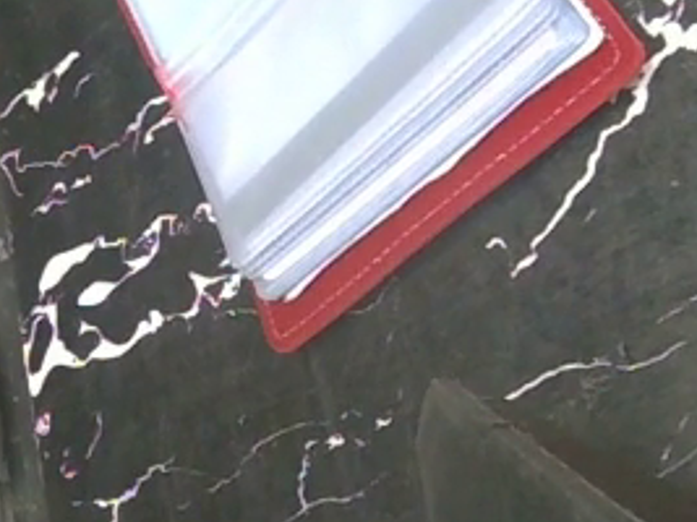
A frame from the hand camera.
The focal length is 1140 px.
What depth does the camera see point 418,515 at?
24.8 cm
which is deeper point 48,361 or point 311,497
point 48,361
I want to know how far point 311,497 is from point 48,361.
10.6 cm
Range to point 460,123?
24.6 cm
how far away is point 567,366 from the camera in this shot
23.5 cm
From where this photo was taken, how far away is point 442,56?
25.0 cm
